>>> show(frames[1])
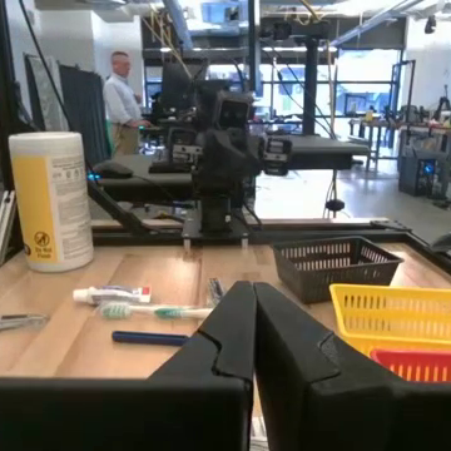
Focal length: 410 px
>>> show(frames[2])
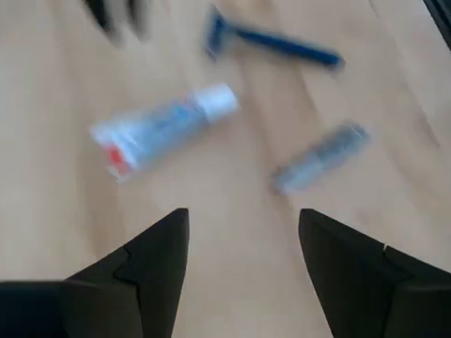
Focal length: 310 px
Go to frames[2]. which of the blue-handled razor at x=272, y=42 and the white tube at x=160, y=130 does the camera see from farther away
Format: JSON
{"value": "blue-handled razor"}
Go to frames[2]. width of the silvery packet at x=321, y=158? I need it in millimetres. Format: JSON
{"value_mm": 23}
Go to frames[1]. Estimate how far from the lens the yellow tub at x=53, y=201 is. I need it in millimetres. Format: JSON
{"value_mm": 606}
